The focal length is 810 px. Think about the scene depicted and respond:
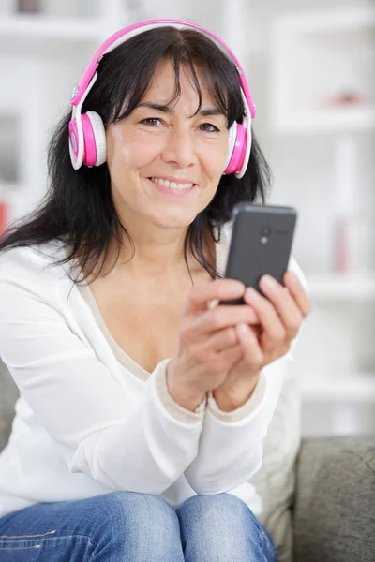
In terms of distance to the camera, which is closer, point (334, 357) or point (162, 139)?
point (162, 139)

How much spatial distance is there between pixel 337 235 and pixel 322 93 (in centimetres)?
54

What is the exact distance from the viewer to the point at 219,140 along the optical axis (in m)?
1.24

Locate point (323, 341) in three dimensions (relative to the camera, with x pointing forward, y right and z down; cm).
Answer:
(288, 48, 21)

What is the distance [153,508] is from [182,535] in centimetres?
7

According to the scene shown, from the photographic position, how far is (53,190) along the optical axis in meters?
1.38

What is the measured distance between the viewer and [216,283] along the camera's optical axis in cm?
86

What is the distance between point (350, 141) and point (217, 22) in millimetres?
581

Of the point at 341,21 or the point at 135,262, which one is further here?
the point at 341,21

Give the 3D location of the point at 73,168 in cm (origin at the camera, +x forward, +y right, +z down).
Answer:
(134, -19, -19)

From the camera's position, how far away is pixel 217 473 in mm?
1120

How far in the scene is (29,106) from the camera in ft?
9.02

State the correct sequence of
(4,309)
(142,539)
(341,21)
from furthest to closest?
(341,21), (4,309), (142,539)

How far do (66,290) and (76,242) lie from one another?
0.11 metres

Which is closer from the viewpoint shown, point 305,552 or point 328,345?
point 305,552

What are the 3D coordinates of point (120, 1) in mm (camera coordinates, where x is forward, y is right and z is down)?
(2549, -210, -878)

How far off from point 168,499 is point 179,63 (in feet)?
2.19

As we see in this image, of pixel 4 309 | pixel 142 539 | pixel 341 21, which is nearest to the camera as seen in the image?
pixel 142 539

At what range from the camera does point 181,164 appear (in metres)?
1.20

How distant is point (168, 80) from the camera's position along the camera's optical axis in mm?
1193

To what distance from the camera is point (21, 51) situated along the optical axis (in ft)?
8.86

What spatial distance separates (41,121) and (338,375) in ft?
4.37

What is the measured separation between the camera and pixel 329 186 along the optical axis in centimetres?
285
